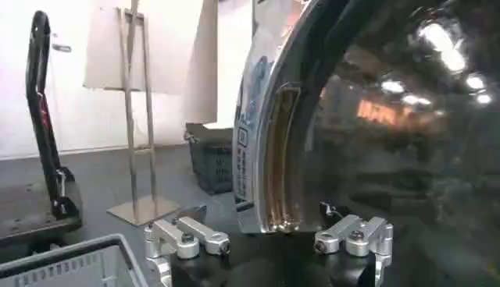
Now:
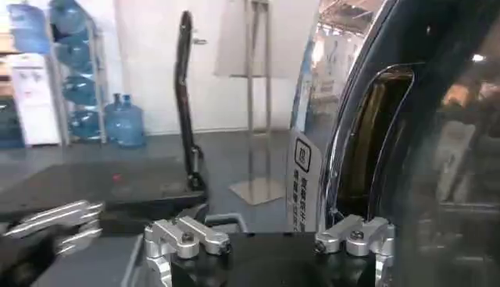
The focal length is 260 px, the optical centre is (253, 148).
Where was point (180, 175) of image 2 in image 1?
[40, 205]
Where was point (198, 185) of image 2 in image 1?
[66, 212]
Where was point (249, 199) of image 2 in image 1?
[134, 219]
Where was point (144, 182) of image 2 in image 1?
out of view
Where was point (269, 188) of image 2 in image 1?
[156, 206]
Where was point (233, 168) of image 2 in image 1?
[112, 190]
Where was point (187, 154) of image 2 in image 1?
[49, 178]
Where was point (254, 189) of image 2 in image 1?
[139, 209]
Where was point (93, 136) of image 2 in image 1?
out of view
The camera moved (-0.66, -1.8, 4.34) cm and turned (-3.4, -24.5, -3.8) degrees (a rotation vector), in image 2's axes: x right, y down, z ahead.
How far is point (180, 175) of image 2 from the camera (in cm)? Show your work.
Same point in image 1: (40, 205)
Lens distortion: small
With the camera's turn undone = (40, 205) rotated by (3.4, 24.5, 3.8) degrees = (183, 171)
Shift in y = 171 − 175 = -4 px, too small to triangulate
Depth ≈ 117.8 cm
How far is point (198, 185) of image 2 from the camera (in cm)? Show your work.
Same point in image 1: (66, 212)
Lens distortion: small
With the camera's turn undone = (66, 212) rotated by (3.4, 24.5, 3.8) degrees = (200, 179)
Shift in y = 179 − 185 = -6 px, too small to triangulate
Depth ≈ 104.1 cm
